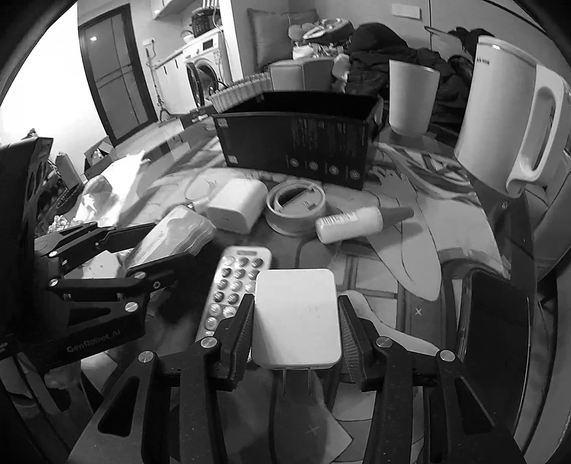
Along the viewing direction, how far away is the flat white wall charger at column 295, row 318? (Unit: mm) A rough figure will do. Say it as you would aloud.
one hundred five millimetres
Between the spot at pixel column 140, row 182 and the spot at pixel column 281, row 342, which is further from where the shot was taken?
the spot at pixel column 140, row 182
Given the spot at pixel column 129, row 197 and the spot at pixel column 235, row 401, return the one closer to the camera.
the spot at pixel column 235, row 401
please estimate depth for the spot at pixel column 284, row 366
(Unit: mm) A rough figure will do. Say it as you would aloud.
ninety-three millimetres
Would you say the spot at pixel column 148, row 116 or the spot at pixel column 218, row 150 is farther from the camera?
the spot at pixel column 148, row 116
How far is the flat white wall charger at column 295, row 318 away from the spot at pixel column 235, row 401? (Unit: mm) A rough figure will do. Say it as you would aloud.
sixty-seven millimetres
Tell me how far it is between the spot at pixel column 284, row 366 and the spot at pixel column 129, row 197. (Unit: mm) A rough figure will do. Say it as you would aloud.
three hundred twenty-four millimetres
